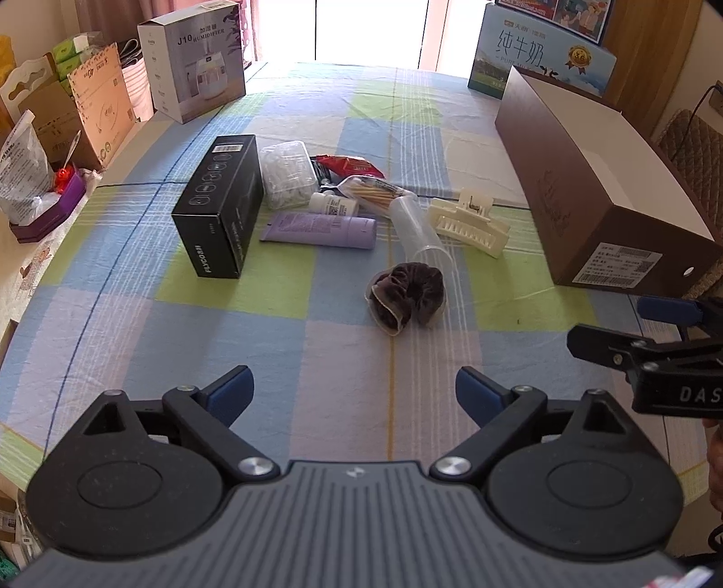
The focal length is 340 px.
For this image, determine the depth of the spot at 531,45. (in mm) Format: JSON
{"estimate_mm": 444}
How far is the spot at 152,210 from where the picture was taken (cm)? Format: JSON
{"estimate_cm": 34.0}
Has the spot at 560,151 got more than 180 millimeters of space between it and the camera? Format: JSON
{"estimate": true}
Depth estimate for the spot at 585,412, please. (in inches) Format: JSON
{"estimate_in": 2.8}
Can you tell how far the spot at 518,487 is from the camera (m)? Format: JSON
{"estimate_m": 0.049}
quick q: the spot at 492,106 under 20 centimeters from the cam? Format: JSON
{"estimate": false}
